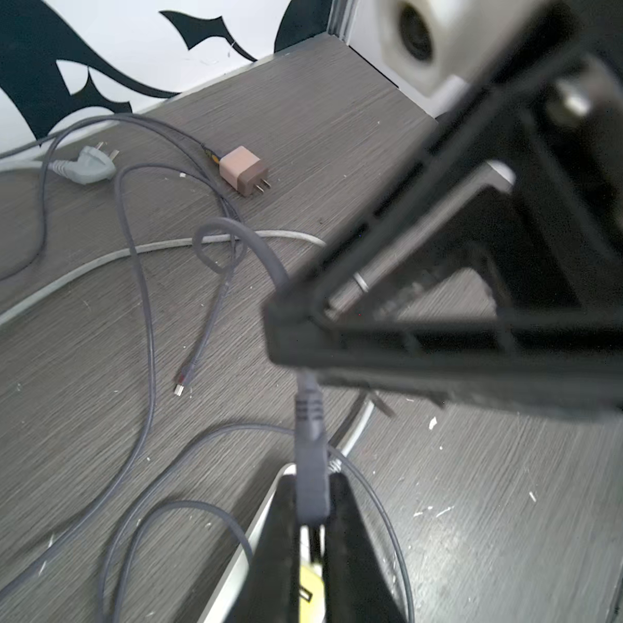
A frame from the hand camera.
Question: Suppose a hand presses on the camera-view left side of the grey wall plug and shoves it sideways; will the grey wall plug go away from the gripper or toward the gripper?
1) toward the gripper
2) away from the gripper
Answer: 1

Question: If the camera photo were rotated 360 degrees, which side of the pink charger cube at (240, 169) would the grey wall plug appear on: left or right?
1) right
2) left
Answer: 2

